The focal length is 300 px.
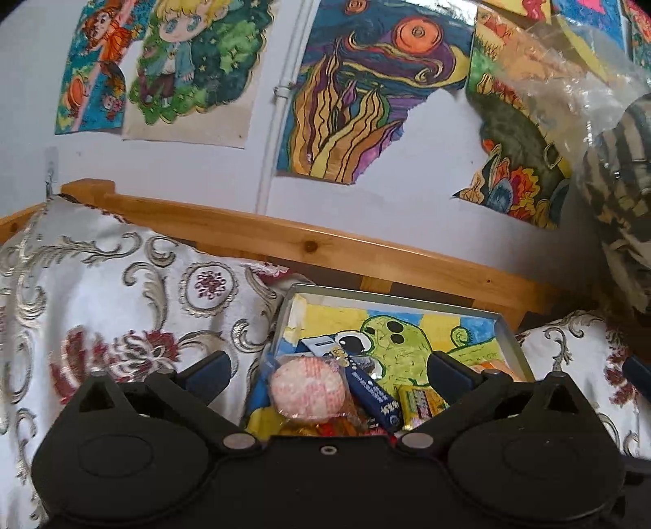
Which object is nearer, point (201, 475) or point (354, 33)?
point (201, 475)

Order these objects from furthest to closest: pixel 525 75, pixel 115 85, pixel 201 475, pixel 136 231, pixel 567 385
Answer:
pixel 115 85
pixel 525 75
pixel 136 231
pixel 567 385
pixel 201 475

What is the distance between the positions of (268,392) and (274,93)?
412 millimetres

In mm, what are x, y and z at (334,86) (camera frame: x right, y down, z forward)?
(8, -293, 391)

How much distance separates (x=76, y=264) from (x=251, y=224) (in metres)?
0.25

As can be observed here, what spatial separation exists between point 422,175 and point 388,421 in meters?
0.36

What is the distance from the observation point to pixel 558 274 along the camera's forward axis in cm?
48.8

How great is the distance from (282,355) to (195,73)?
459mm

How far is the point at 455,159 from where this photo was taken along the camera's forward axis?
42.9 cm

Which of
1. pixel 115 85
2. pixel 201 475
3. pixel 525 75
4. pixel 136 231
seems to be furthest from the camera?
pixel 115 85

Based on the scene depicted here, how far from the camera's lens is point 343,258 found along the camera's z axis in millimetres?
433

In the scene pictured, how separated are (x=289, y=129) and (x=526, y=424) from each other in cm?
46.1

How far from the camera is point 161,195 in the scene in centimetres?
46.4

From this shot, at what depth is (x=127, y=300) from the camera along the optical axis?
0.25 meters

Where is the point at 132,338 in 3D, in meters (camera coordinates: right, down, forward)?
(-0.187, 0.055, 0.242)

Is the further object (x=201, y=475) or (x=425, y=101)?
(x=425, y=101)

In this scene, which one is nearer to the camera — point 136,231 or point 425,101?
point 136,231

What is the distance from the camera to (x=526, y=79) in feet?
1.10

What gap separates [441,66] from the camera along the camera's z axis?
366mm

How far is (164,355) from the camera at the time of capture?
0.826 feet

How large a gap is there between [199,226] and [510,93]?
0.54 meters

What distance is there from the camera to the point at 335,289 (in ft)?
1.46

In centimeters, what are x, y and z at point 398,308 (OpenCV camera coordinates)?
(10.6, 4.2, 45.6)
